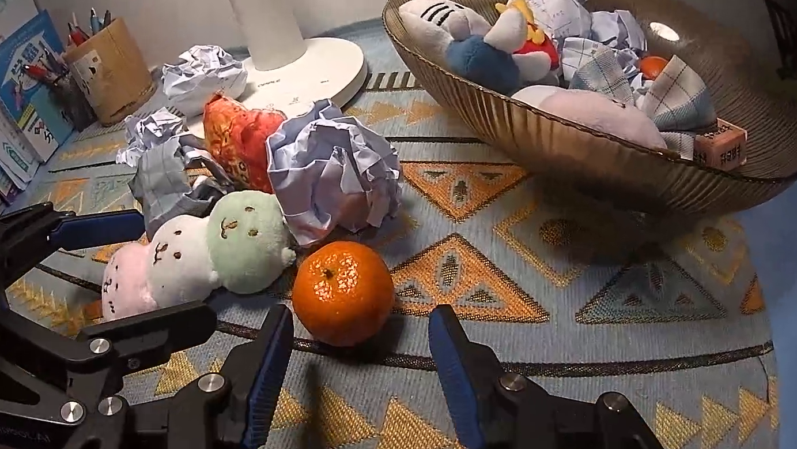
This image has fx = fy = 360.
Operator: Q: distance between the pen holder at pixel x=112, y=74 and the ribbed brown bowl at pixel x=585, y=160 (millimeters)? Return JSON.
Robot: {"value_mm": 462}
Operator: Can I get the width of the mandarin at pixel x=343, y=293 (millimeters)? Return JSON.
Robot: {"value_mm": 37}
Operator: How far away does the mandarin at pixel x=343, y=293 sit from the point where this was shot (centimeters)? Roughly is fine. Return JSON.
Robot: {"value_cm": 12}
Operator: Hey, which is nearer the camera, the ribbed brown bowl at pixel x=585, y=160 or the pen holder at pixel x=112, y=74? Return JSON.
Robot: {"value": "ribbed brown bowl"}
